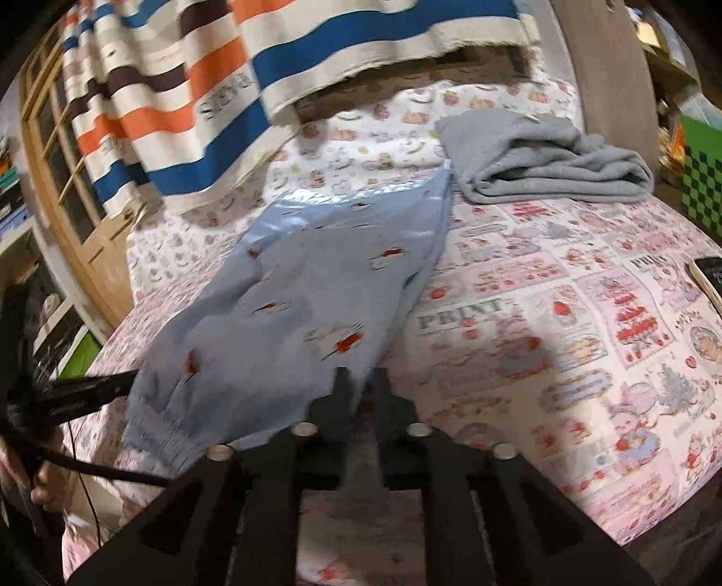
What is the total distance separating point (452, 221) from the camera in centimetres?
25.1

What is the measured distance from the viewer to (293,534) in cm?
4.2

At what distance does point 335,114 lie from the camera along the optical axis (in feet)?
1.30

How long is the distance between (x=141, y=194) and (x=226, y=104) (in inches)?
10.89

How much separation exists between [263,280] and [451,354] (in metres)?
0.18

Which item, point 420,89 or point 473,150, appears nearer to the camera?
point 473,150

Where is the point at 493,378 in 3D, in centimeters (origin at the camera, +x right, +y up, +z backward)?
(6.4, -3.5, -12.1)

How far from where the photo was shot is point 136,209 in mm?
600

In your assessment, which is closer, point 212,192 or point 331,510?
point 331,510

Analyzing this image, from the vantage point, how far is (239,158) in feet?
1.35

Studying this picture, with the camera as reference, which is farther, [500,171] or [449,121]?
[449,121]

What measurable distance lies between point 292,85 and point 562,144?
37.3 cm

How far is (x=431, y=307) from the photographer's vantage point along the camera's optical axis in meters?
0.17

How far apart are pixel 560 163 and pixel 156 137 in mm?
618

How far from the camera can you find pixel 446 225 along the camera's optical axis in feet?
0.79

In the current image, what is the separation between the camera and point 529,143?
0.22 meters

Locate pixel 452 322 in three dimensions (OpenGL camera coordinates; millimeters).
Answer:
(53, -9, -155)
